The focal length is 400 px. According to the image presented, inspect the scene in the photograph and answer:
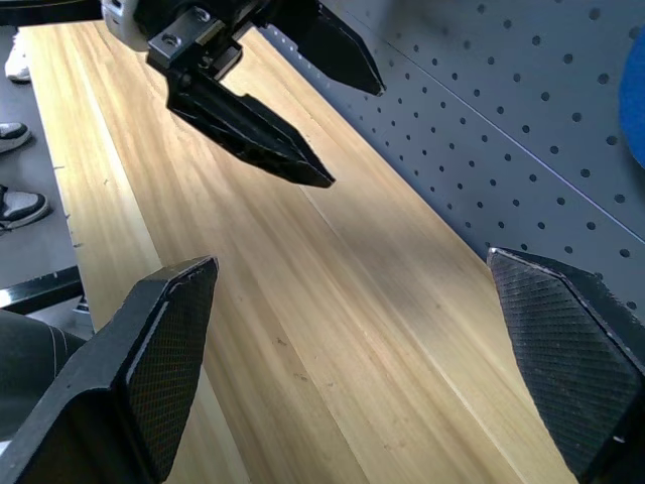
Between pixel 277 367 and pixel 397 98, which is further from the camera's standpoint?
pixel 397 98

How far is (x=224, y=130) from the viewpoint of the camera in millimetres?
175

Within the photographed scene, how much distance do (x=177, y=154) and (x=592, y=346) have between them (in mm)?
384

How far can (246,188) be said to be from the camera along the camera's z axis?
0.370m

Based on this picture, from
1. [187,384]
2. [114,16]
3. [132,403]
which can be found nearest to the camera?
[132,403]

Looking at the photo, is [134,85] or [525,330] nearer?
[525,330]

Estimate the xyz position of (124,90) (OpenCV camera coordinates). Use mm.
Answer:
(-223, -173, 453)

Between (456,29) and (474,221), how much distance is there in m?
0.165

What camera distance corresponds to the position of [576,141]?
261 millimetres

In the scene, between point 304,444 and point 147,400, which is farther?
point 304,444

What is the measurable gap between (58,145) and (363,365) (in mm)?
346

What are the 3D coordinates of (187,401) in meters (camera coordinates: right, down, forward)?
(-0.027, 0.033, 0.082)

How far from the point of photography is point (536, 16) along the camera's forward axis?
25.5cm

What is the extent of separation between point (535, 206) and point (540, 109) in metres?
0.074

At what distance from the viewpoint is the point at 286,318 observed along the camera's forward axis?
0.950 feet

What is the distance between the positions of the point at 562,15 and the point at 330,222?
0.217 metres

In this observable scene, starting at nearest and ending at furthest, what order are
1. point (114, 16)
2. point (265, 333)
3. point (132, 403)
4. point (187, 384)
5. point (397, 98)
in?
point (132, 403), point (187, 384), point (114, 16), point (265, 333), point (397, 98)

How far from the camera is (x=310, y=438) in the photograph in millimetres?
239

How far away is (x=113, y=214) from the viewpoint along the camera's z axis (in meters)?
0.333

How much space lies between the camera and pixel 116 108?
427 mm

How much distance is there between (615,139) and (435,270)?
0.496 feet

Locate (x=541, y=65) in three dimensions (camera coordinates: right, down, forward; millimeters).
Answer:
(149, -117, 263)

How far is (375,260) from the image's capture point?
333mm
